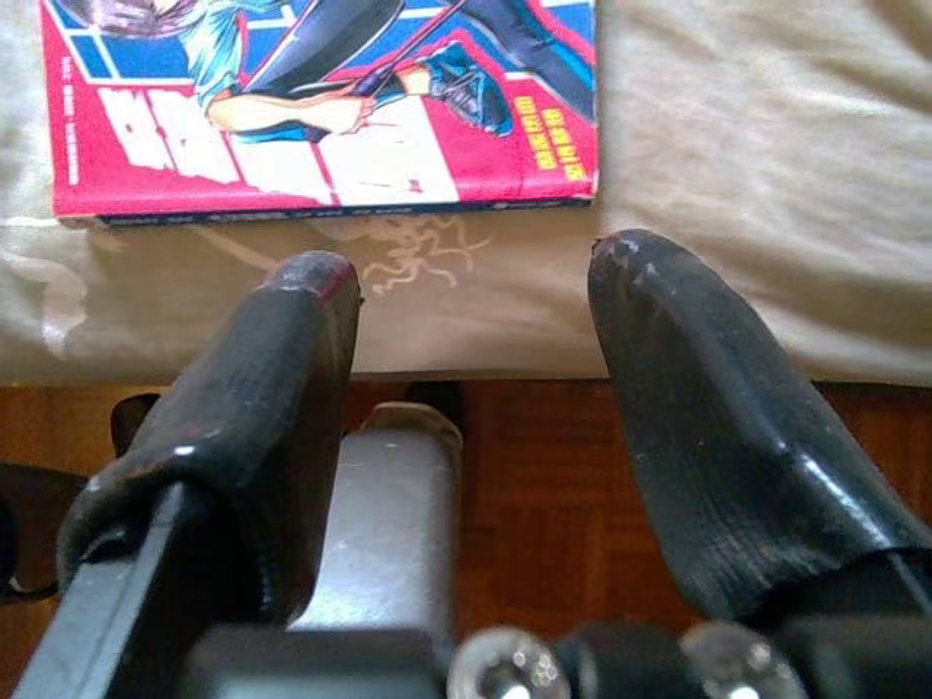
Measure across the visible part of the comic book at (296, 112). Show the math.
Real size ≈ 19.4 cm
Endpoints: (50, 112), (594, 112)
Apparent size = 594 − 50 = 544 px
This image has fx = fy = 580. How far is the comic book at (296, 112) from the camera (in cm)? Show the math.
Depth = focal length × real size ÷ apparent size = 580 × 19.4 ÷ 544 = 20.7 cm
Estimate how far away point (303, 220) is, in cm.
22.0
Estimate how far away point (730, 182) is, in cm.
20.8
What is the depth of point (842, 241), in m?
0.209
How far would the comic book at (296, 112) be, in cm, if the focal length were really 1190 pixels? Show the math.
Depth = focal length × real size ÷ apparent size = 1190 × 19.4 ÷ 544 = 42.4 cm
